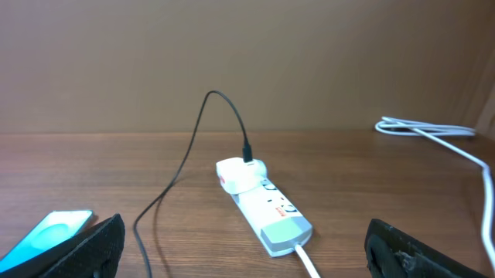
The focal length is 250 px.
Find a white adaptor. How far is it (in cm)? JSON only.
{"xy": [282, 228], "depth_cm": 31.1}
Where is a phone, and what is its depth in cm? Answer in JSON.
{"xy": [63, 223], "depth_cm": 35.2}
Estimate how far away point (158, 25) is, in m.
0.548
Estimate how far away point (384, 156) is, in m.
0.517
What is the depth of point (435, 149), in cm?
54.0
